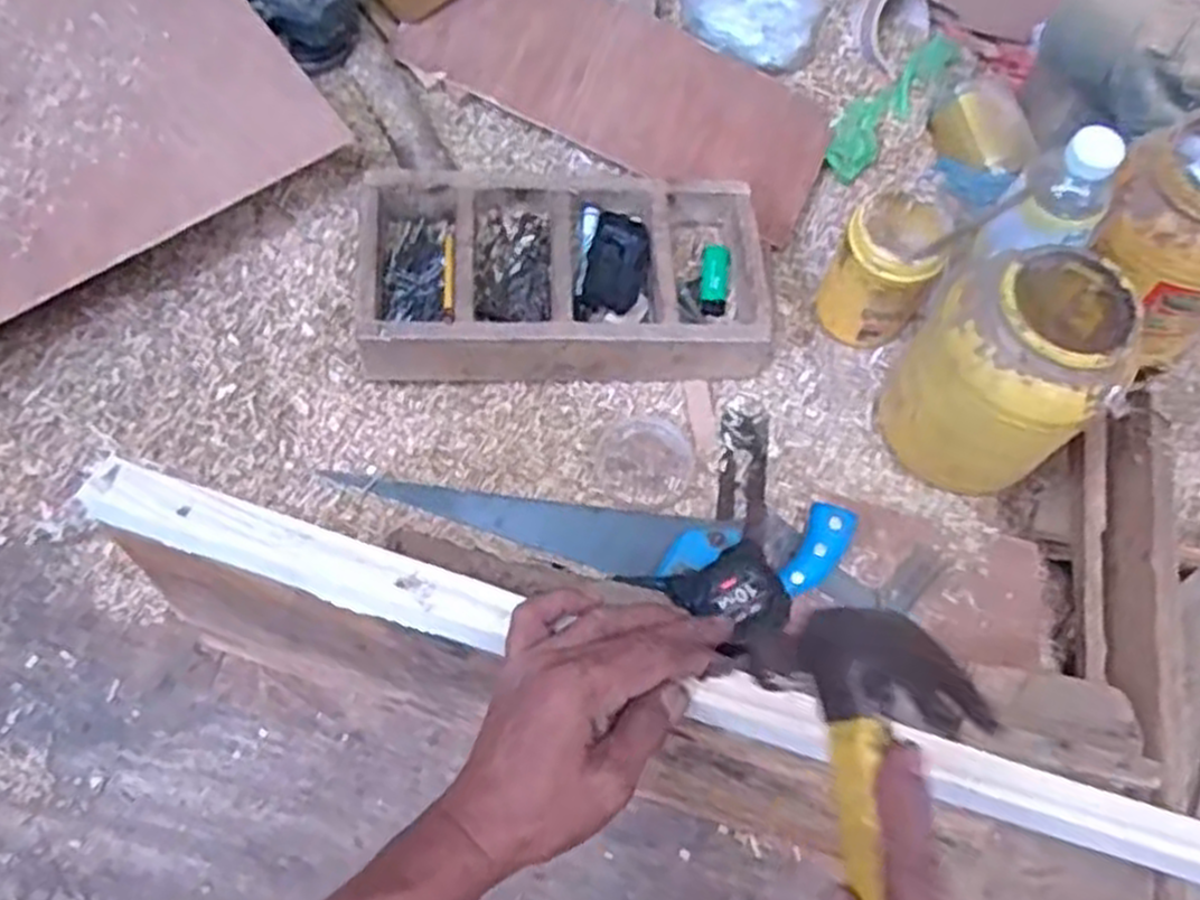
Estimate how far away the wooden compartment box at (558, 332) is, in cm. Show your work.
Edge pixels: (357, 274), (769, 274)
True span ≈ 39.0 cm
Apparent span = 769 − 357 = 412 px
Focal length ≈ 880 px
Depth = focal length × true span / apparent span = 880 × 39.0 / 412 = 83.3 cm
